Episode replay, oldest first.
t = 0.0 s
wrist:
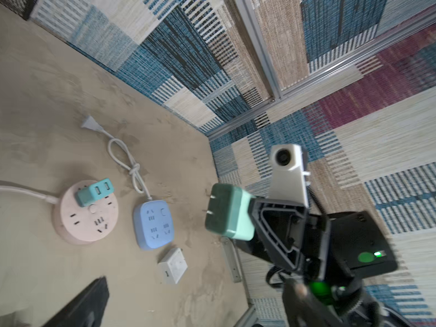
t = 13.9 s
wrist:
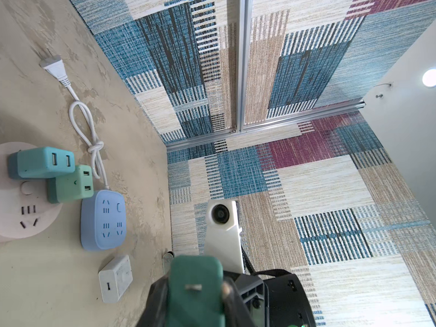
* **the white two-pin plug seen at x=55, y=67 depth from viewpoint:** 29.6 centimeters
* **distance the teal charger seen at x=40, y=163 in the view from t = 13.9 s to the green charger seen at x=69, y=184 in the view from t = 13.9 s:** 4.7 centimeters
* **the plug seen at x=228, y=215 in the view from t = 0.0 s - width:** 3.8 centimeters
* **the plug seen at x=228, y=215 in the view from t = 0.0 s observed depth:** 15.4 centimeters
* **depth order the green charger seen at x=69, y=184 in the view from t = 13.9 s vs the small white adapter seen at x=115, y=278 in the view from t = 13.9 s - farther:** The small white adapter
